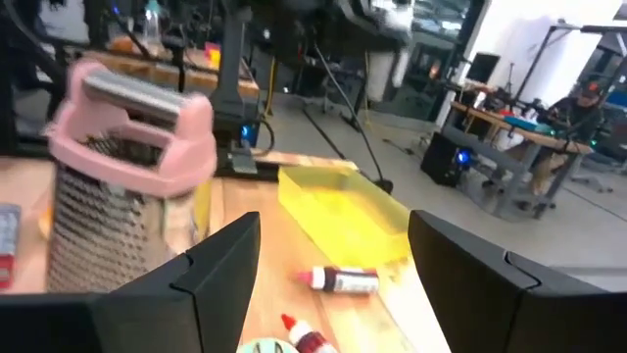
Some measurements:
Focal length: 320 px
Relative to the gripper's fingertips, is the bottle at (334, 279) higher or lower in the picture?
lower
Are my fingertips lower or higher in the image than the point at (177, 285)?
higher
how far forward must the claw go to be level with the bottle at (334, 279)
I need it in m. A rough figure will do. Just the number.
0.27
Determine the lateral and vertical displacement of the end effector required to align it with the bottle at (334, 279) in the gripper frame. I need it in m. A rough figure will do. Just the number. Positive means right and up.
[0.02, -0.24]
